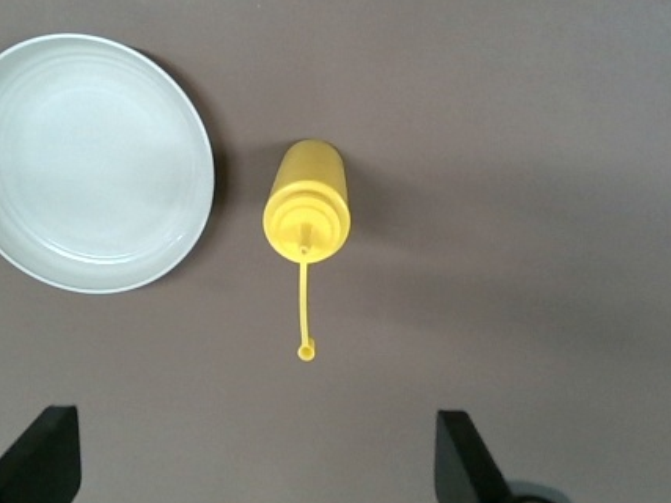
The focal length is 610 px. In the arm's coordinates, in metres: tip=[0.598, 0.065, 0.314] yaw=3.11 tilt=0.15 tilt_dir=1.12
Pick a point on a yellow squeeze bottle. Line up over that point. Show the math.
Yellow squeeze bottle: at (305, 219)
Going straight down, the gripper lands at: (299, 240)
Offset right in the picture ≈ 0.003 m
Offset up in the picture ≈ 0.011 m
Picture right, in the arm's axes = (cos(yaw), sin(yaw)) = (cos(3.11), sin(3.11)) = (-1.000, 0.032)
Picture up, in the arm's axes = (-sin(yaw), cos(yaw)) = (-0.032, -1.000)
Move = offset right × picture right + offset up × picture up = 0.003 × (-1.000, 0.032) + 0.011 × (-0.032, -1.000) = (-0.003, -0.011) m
New position = tip + move = (0.598, 0.065) + (-0.003, -0.011) = (0.595, 0.054) m
Length of the move = √((-0.003)² + (-0.011)²) = 0.011 m
Lined up before the move (within 0.02 m)? 0.011 < 0.02, so yes
